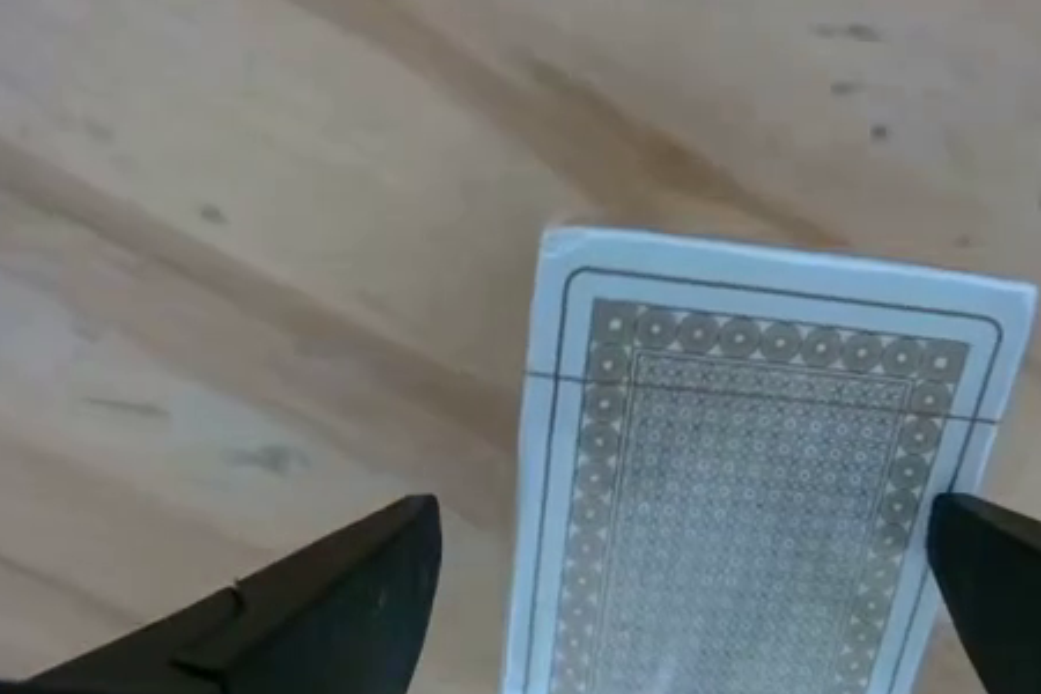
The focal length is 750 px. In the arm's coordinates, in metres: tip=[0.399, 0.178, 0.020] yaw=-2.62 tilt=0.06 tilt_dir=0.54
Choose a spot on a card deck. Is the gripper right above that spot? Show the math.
Card deck: at (759, 519)
Where the gripper would land: (684, 519)
Offset right in the image ≈ 0.012 m
Offset up in the image ≈ 0.000 m
Image right, in the arm's axes = (cos(yaw), sin(yaw)) = (cos(-2.62), sin(-2.62)) = (-0.867, -0.498)
Image up, in the arm's axes = (-sin(yaw), cos(yaw)) = (0.498, -0.867)
Move = offset right × image right + offset up × image up = 0.012 × (-0.867, -0.498) + 0.000 × (0.498, -0.867) = (-0.010, -0.006) m
Target = tip + move = (0.399, 0.178) + (-0.010, -0.006) = (0.389, 0.172) m
Distance to move = √((-0.010)² + (-0.006)²) = 0.012 m
Lined up (within 0.02 m)? 0.012 < 0.02, so yes
